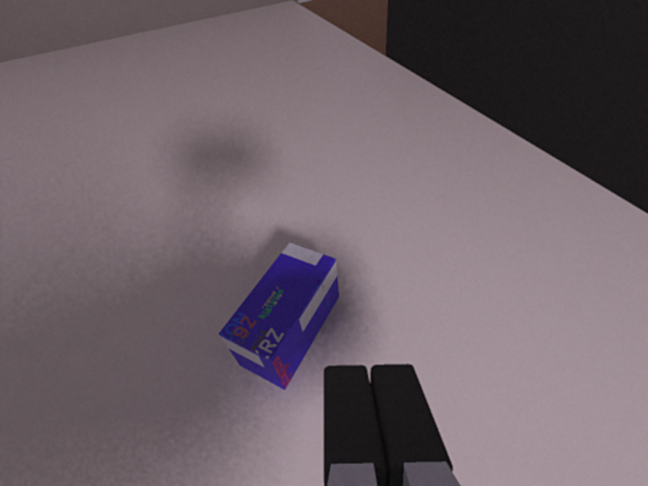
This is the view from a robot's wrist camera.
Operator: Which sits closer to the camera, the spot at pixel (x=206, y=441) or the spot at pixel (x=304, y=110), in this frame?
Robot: spot at pixel (x=206, y=441)
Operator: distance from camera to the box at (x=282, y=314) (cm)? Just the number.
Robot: 16.9
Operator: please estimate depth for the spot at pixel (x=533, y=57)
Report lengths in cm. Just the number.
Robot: 54.4
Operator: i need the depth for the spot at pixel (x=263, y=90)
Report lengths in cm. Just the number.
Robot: 44.2
